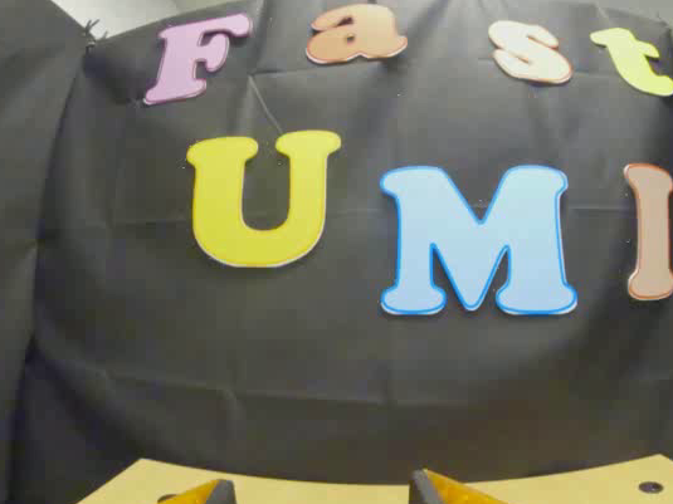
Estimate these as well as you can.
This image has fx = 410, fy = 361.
Input: the depth at the spot at pixel <588, 162>? Answer in a sentence.
Output: The z-distance from the camera to the spot at pixel <588, 162> is 76.1 cm.
Input: Are the camera and the spot at pixel <395, 353> separated by more than 90 cm?
Output: no
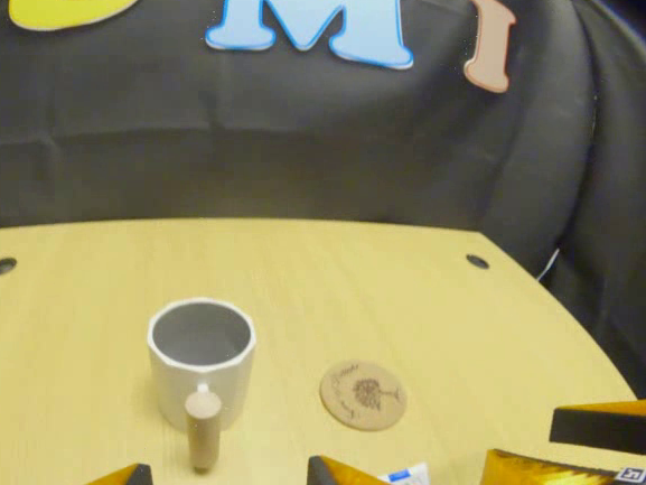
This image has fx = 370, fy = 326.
Input: the depth at the coaster at <363, 394>? Answer in a sentence.
Output: The z-distance from the camera to the coaster at <363, 394> is 33.0 cm.
Input: Are the camera and the desk at <37, 342> separated by more than 20 cm?
Output: yes
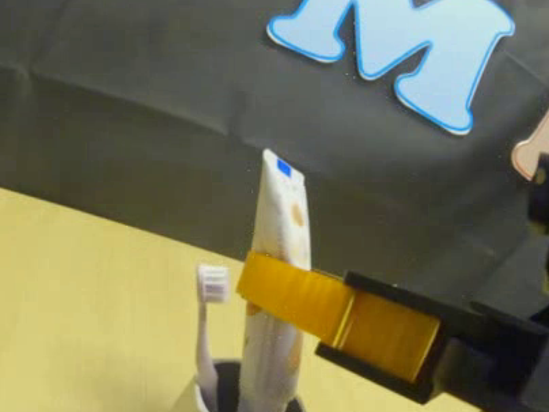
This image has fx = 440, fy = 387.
Input: the depth at the spot at pixel <29, 294>? Answer in a sentence.
Output: The z-distance from the camera to the spot at pixel <29, 294> is 39.6 cm.
Input: Are the camera and the spot at pixel <102, 242> separated by more than 94 cm?
Output: no
